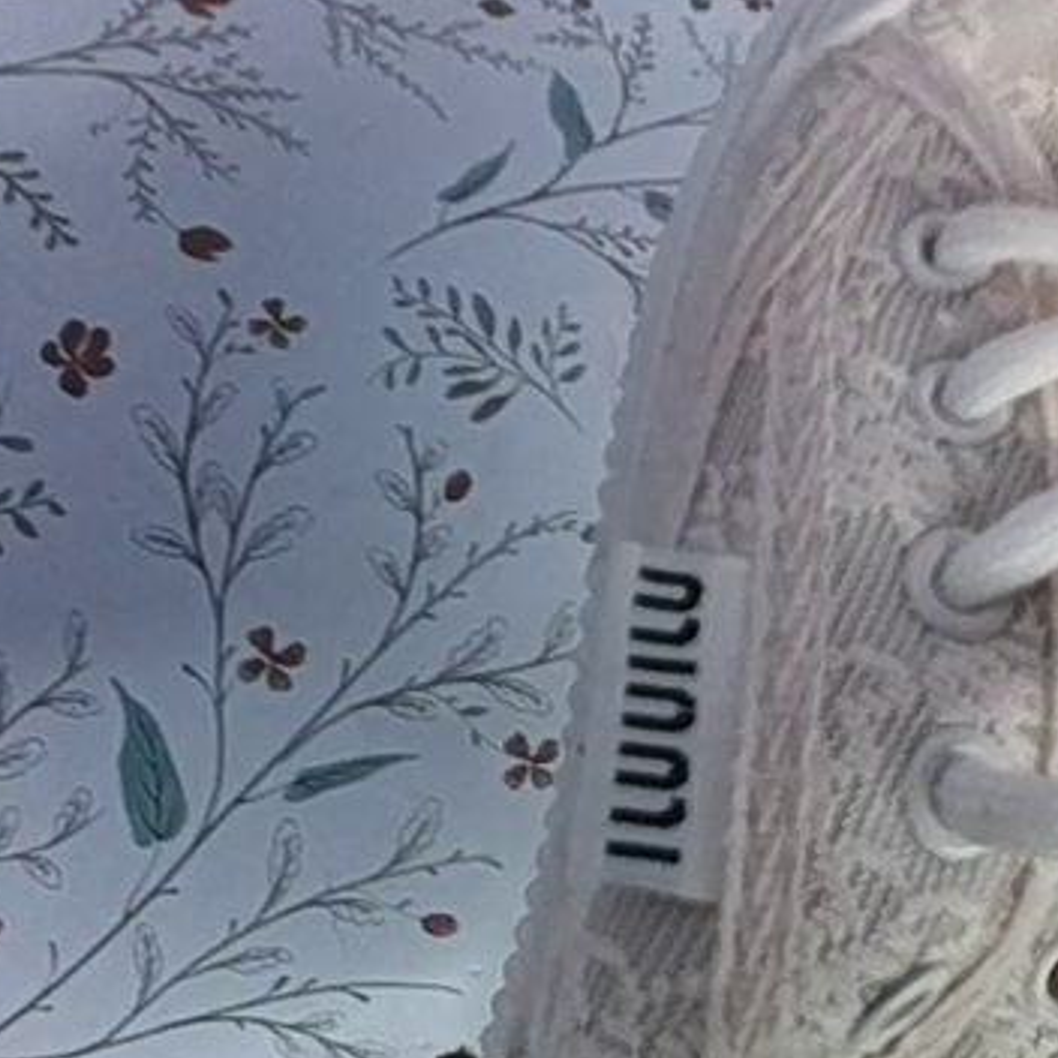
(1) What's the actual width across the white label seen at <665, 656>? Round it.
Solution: approximately 1cm
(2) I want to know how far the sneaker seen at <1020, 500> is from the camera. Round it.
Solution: approximately 7cm
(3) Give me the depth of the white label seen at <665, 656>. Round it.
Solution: approximately 8cm
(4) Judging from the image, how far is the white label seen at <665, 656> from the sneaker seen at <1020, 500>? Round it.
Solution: approximately 3cm
